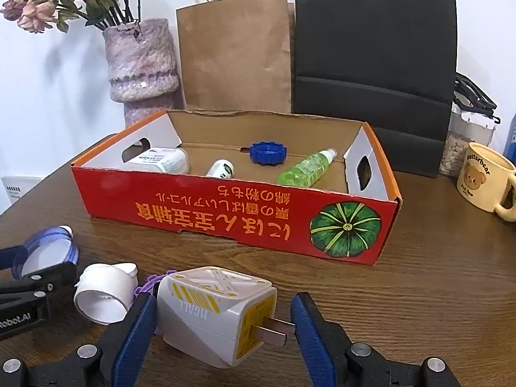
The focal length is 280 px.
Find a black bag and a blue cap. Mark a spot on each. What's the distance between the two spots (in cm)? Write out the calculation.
Black bag: at (375, 63), depth ≈ 29.4 cm
Blue cap: at (267, 153), depth ≈ 37.0 cm
Difference in the image plane ≈ 20.0 cm
Depth difference = 37.0 - 29.4 = 7.6 cm
Total distance = sqrt(difference in the image plane^2 + depth difference^2) = sqrt(20.0^2 + 7.6^2) = 21.4 cm
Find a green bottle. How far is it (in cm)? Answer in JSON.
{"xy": [306, 166], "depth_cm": 30.8}
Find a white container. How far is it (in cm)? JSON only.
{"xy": [158, 160], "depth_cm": 31.5}
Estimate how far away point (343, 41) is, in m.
0.29
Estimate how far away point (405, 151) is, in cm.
34.5
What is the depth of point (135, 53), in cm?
37.3
